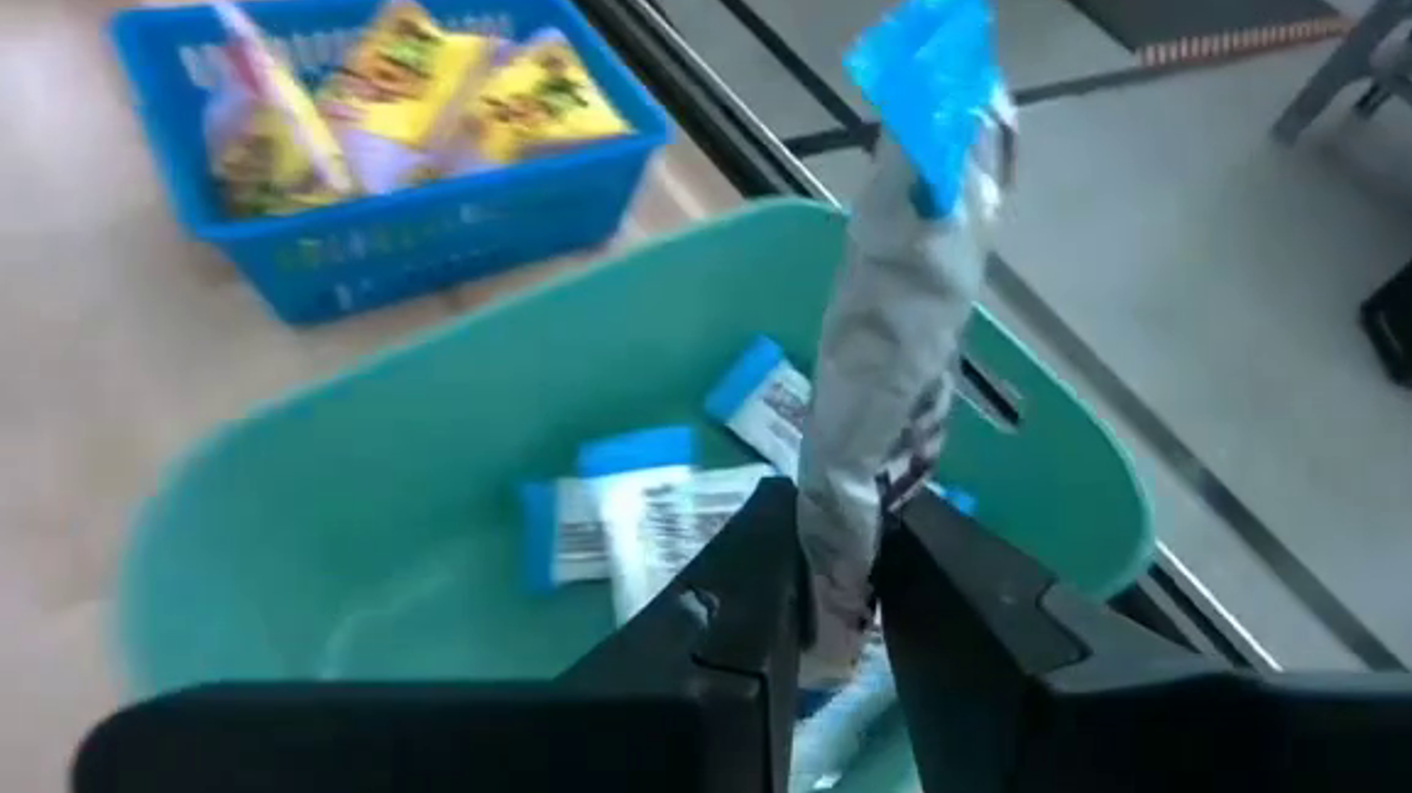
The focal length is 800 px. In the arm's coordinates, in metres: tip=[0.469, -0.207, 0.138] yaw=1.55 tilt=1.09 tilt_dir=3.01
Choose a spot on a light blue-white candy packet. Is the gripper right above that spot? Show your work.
Light blue-white candy packet: at (894, 338)
Where the gripper would land: (855, 520)
Offset right in the picture ≈ -0.009 m (as if seen from straight overhead; perspective puts the point's pixel right of the landing spot)
Offset up in the picture ≈ -0.006 m (as if seen from straight overhead; perspective puts the point's pixel above the landing spot)
Picture right, in the arm's axes = (cos(yaw), sin(yaw)) = (cos(1.55), sin(1.55)) = (0.021, 1.000)
Picture up, in the arm's axes = (-sin(yaw), cos(yaw)) = (-1.000, 0.021)
Move = offset right × picture right + offset up × picture up = -0.009 × (0.021, 1.000) + (-0.006) × (-1.000, 0.021) = (0.006, -0.009) m
Goal = tip + move = (0.469, -0.207) + (0.006, -0.009) = (0.475, -0.216) m
Length of the move = √(0.006² + (-0.009)²) = 0.011 m
Lined up (within 0.02 m)? 0.011 < 0.02, so yes
